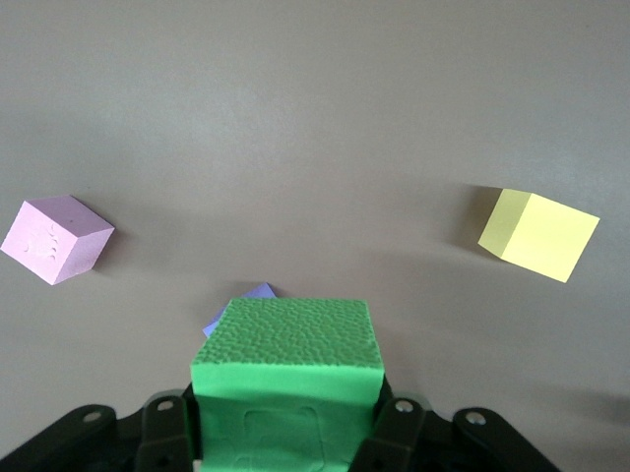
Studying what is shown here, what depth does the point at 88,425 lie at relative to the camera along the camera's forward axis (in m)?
0.103

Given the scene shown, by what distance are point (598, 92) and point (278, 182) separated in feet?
1.027

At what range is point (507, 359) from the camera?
1.340ft

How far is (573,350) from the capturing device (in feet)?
1.311

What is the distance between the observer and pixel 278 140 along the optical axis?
38.5 cm

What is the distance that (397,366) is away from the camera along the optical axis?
1.383ft

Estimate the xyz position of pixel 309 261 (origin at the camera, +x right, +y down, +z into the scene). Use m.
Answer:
(-0.009, 0.022, 0.407)

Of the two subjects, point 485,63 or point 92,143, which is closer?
point 485,63

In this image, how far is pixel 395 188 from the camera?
1.260ft

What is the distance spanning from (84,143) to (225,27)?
0.638 ft

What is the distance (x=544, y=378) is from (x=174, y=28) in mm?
528

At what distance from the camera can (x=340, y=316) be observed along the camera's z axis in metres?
0.150

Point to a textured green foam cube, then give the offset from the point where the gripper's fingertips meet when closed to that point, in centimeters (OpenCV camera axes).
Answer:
[286, 369], offset (0.1, -2.4, -5.0)

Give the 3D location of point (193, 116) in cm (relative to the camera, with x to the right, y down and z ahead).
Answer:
(-12.7, -12.6, 38.8)

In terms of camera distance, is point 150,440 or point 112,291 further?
point 112,291

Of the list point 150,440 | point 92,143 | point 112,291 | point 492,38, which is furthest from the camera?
point 112,291

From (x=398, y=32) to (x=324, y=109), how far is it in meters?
0.098

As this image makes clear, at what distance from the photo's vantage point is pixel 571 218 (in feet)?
1.031
